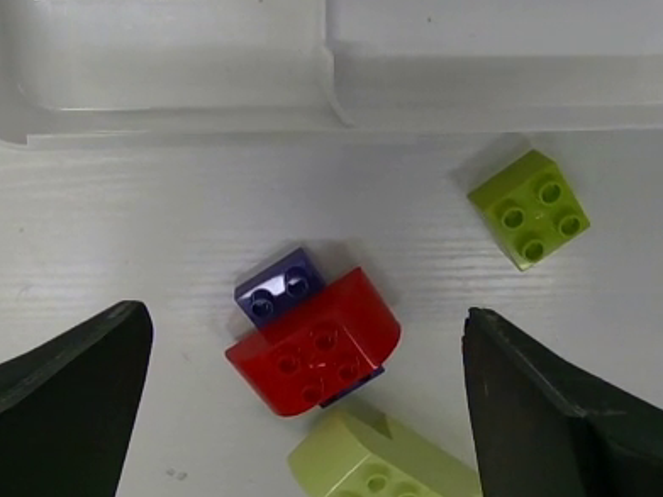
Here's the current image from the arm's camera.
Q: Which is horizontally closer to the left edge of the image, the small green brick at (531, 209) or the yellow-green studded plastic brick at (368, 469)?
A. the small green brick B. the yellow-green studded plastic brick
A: B.
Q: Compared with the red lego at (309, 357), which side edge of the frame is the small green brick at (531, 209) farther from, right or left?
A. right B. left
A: B.
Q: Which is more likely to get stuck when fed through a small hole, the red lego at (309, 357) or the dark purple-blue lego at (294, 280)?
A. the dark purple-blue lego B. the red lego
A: B.
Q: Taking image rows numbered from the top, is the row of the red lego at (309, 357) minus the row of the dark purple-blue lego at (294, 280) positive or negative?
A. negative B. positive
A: B.
